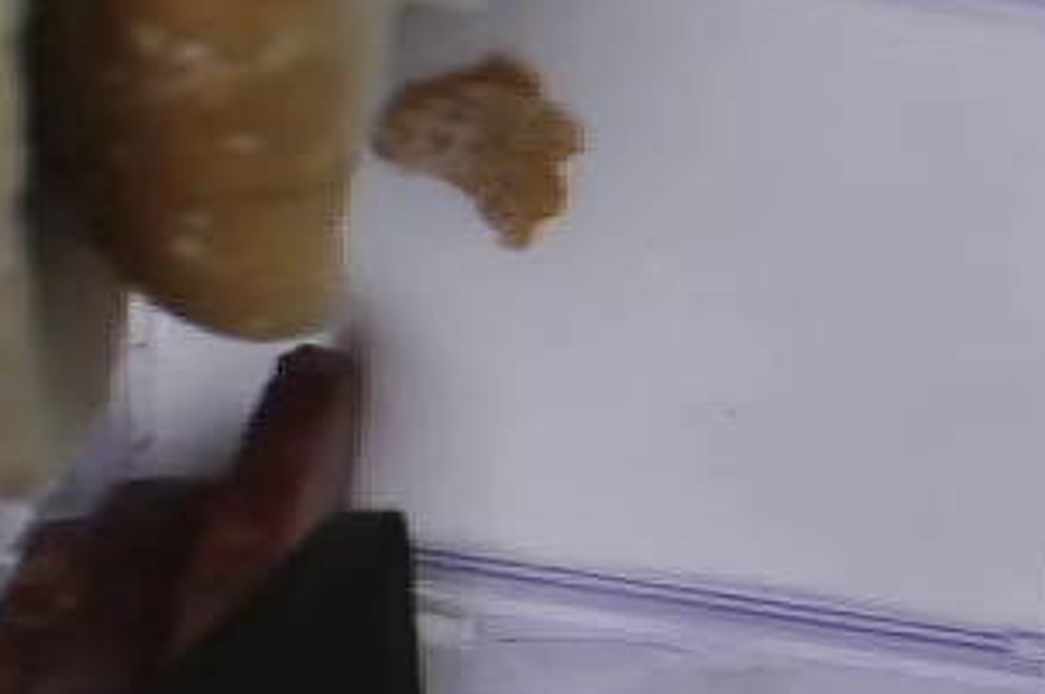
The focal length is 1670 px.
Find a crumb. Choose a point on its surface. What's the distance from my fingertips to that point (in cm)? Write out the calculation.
Where the fingertips would meet: at (742, 649), depth: about 11.9 cm
Crumb: at (479, 132), depth: about 21.2 cm
Ahead = object depth - fingertip depth = 21.2 - 11.9 = 9.3 cm
Right of the fingertips: about -3.3 cm
Down from the fingertips: about -4.0 cm
Total distance = sqrt(ahead^2 + right^2 + down^2) = sqrt(9.3^2 + (-3.3)^2 + (-4.0)^2) = 10.6 cm
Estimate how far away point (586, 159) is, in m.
0.214
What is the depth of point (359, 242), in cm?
22.2
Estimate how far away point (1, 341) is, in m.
0.117
